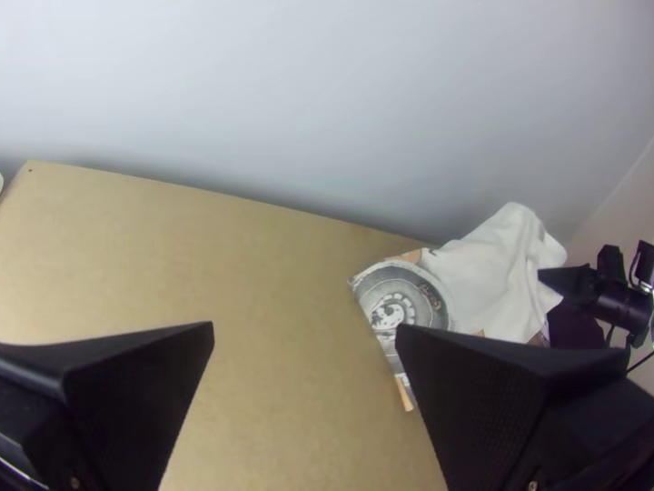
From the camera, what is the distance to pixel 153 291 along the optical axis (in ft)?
1.041

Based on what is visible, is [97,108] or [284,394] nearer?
[284,394]

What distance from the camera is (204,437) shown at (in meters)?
0.241

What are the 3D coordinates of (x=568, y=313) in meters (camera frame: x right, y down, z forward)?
(0.542, 0.145, 0.534)

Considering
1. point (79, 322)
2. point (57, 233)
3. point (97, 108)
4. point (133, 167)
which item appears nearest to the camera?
point (79, 322)

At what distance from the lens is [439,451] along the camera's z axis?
0.237 feet

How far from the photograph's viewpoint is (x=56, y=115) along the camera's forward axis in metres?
0.393

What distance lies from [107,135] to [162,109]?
0.428 ft

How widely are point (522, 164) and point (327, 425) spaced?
70.0cm

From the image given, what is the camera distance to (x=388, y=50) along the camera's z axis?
431mm

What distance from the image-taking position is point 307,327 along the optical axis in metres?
0.378

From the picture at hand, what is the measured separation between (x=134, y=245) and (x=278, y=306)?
20.1 centimetres

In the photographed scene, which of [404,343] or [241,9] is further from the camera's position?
[241,9]

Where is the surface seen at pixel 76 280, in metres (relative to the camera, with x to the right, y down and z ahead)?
(-0.286, 0.039, 0.274)

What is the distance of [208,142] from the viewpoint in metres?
0.511

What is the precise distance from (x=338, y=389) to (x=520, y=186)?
26.84 inches

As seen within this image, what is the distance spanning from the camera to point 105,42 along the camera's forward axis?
0.335 meters

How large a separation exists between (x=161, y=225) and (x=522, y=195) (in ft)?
2.713

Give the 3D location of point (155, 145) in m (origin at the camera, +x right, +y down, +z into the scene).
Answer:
(-0.312, -0.186, 0.495)

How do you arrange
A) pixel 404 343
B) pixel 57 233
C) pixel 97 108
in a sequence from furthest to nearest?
1. pixel 97 108
2. pixel 57 233
3. pixel 404 343

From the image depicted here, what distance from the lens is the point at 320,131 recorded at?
531 mm

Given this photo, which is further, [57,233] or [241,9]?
[241,9]

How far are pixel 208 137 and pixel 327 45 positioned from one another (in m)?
0.259
